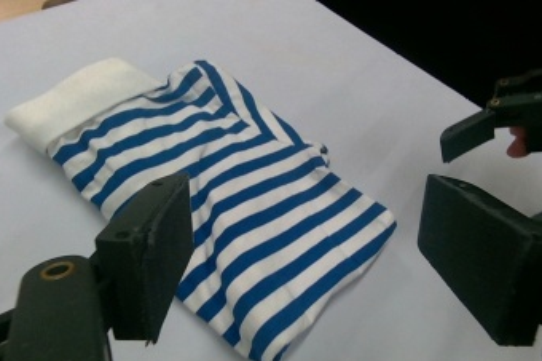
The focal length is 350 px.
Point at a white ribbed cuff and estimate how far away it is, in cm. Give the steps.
Pixel: (110, 82)
Endpoints: (21, 135), (134, 69)
Span in the image = sqrt((134 - 21)**2 + (135 - 69)**2) = 131 px
True span ~ 8.3 cm
Distance = focal length * true span / span in the image = 350 * 8.3 / 131 = 22.2 cm
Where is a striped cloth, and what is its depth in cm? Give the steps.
Pixel: (292, 232)
Endpoints: (92, 64), (328, 300)
Span in the image = sqrt((328 - 92)**2 + (300 - 64)**2) = 334 px
True span ~ 21.6 cm
Distance = focal length * true span / span in the image = 350 * 21.6 / 334 = 22.6 cm
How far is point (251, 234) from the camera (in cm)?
20.6
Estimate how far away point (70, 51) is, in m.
0.28
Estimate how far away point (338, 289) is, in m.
0.23
